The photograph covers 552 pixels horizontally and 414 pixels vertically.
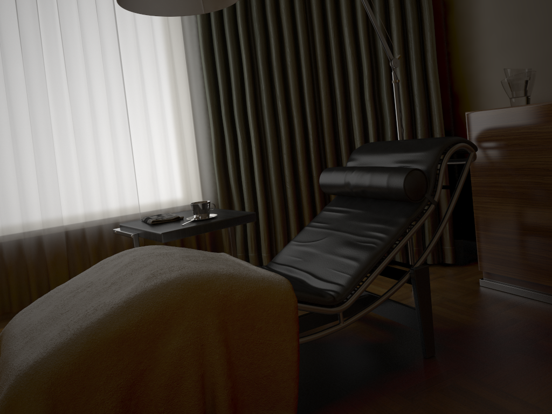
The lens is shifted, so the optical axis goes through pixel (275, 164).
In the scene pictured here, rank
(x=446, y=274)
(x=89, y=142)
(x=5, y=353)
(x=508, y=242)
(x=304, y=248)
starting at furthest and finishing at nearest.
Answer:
1. (x=89, y=142)
2. (x=446, y=274)
3. (x=508, y=242)
4. (x=304, y=248)
5. (x=5, y=353)

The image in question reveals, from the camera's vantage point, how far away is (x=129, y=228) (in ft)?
7.65

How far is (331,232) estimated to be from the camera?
2.01m

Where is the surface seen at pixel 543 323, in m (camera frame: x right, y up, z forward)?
(1.09, -0.65, 1.94)

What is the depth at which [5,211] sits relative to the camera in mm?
2701

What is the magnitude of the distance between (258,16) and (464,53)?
4.25ft

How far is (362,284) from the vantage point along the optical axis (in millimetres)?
1654

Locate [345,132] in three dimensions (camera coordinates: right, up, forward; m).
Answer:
(0.44, 0.20, 3.03)

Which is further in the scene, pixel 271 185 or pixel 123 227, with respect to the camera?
pixel 271 185

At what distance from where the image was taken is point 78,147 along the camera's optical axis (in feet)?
9.48

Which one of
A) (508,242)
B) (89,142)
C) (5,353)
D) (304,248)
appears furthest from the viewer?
(89,142)

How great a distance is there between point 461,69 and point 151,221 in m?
2.03

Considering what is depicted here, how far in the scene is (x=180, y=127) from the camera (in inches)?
126

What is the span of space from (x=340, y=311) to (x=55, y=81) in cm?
221

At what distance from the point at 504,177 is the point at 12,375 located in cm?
208

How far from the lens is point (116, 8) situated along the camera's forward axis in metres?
3.03

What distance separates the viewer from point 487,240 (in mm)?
2373

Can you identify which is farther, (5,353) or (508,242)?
(508,242)

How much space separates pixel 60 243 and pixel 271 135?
56.7 inches

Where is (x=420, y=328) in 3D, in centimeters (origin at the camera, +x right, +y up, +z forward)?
(53, -60, 175)

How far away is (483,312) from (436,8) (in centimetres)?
185

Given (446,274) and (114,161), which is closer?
(446,274)

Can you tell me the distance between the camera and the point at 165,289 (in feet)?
4.29
